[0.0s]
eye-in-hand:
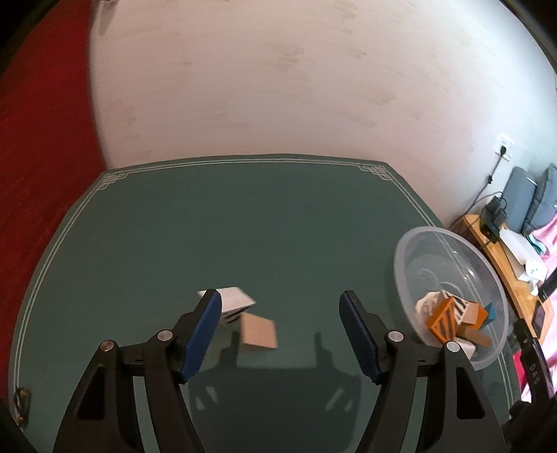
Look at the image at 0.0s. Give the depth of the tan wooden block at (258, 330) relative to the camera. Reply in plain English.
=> Close to 18 centimetres.
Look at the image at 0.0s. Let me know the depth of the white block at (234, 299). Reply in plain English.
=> Around 20 centimetres.
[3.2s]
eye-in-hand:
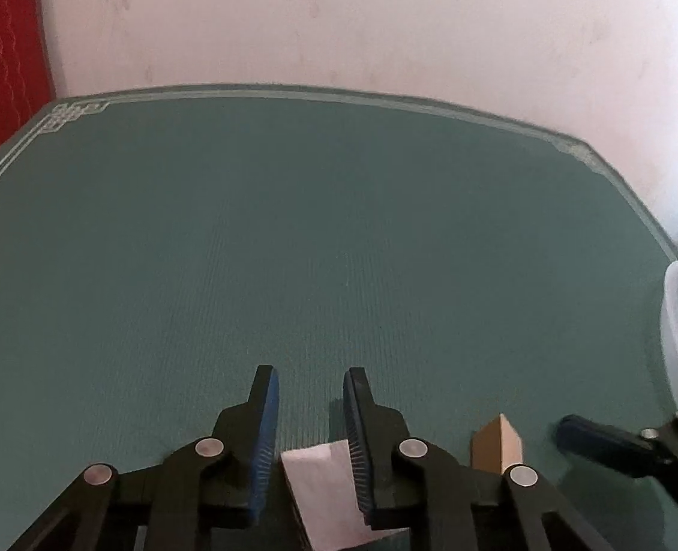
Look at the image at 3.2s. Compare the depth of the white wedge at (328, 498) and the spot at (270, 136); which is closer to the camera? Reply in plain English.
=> The white wedge at (328, 498) is nearer the lens.
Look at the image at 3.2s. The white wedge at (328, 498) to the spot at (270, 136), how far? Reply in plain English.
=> Around 28 centimetres, point to point.
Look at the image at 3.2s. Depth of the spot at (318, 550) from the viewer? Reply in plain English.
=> Approximately 9 centimetres.
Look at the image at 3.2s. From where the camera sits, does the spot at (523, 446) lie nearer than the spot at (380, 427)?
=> no
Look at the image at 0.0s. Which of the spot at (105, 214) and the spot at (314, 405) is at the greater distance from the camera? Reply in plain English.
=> The spot at (105, 214) is deeper.
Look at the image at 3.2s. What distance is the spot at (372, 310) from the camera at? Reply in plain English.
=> About 19 centimetres from the camera.
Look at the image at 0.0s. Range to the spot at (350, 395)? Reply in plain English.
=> It's 15 centimetres away.
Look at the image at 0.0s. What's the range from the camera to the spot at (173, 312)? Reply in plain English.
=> I'd say 20 centimetres.
